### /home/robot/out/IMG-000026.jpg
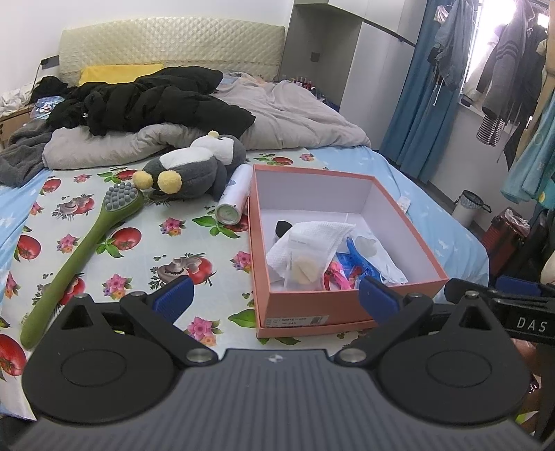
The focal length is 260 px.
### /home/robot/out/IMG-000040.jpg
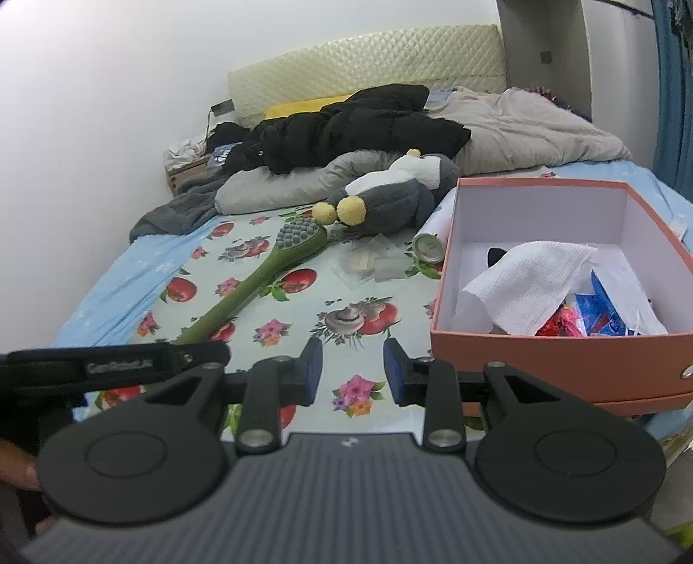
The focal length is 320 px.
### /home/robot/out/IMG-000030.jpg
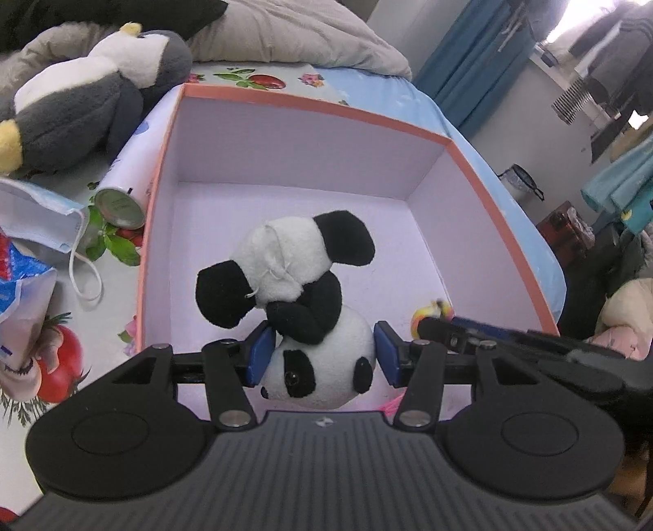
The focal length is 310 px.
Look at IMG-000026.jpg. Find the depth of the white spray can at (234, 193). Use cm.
58.3cm.
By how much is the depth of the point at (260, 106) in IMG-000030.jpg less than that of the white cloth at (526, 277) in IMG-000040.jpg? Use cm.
8.9cm.
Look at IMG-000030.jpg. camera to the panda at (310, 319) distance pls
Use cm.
13.4cm.
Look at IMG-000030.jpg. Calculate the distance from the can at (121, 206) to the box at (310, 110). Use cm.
19.7cm.
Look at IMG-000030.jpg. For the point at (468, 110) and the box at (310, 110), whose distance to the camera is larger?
The point at (468, 110).
